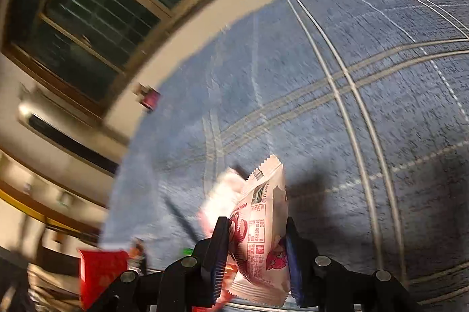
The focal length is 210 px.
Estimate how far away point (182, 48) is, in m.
1.110
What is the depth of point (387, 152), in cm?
11.9
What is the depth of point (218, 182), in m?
0.214
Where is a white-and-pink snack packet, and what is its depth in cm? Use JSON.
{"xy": [258, 220], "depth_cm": 9.5}
